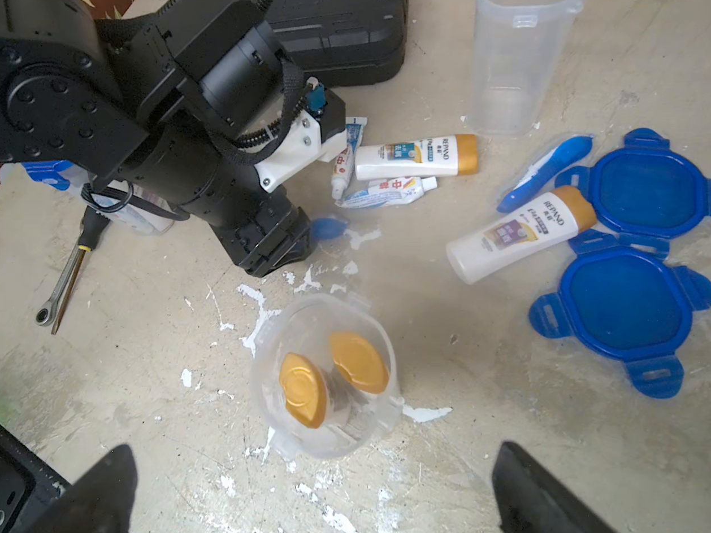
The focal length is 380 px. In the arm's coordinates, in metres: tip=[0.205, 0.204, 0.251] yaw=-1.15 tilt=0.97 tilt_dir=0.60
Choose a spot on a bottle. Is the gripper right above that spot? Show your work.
Bottle: pixel (556, 215)
Where the gripper would land: (392, 464)
Offset right in the picture ≈ 0.155 m
Offset up in the picture ≈ 0.174 m
Picture right, in the arm's axes = (cos(yaw), sin(yaw)) = (cos(-1.15), sin(-1.15)) = (0.408, -0.913)
Picture up, in the arm's axes = (-sin(yaw), cos(yaw)) = (0.913, 0.408)
Move = offset right × picture right + offset up × picture up = 0.155 × (0.408, -0.913) + 0.174 × (0.913, 0.408) = (0.222, -0.071) m
New position = tip + move = (0.205, 0.204) + (0.222, -0.071) = (0.427, 0.133) m
Distance to move = √(0.222² + (-0.071)²) = 0.233 m
Lined up (within 0.02 m)? 0.233 ≥ 0.02, so no
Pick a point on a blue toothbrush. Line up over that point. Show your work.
Blue toothbrush: pixel (575, 147)
Where the gripper would land: (392, 464)
Offset right in the picture ≈ 0.190 m
Offset up in the picture ≈ 0.241 m
Picture right, in the arm's axes = (cos(yaw), sin(yaw)) = (cos(-1.15), sin(-1.15)) = (0.408, -0.913)
Picture up, in the arm's axes = (-sin(yaw), cos(yaw)) = (0.913, 0.408)
Move = offset right × picture right + offset up × picture up = 0.190 × (0.408, -0.913) + 0.241 × (0.913, 0.408) = (0.298, -0.075) m
New position = tip + move = (0.205, 0.204) + (0.298, -0.075) = (0.503, 0.129) m
Distance to move = √(0.298² + (-0.075)²) = 0.307 m
Lined up before the move (within 0.02 m)? 0.307 ≥ 0.02, so no
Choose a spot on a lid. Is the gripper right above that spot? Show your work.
Lid: pixel (624, 300)
Where the gripper would land: (392, 464)
Offset right in the picture ≈ 0.189 m
Offset up in the picture ≈ 0.107 m
Picture right, in the arm's axes = (cos(yaw), sin(yaw)) = (cos(-1.15), sin(-1.15)) = (0.408, -0.913)
Picture up, in the arm's axes = (-sin(yaw), cos(yaw)) = (0.913, 0.408)
Move = offset right × picture right + offset up × picture up = 0.189 × (0.408, -0.913) + 0.107 × (0.913, 0.408) = (0.175, -0.129) m
New position = tip + move = (0.205, 0.204) + (0.175, -0.129) = (0.380, 0.075) m
Distance to move = √(0.175² + (-0.129)²) = 0.217 m
Lined up (within 0.02 m)? 0.217 ≥ 0.02, so no
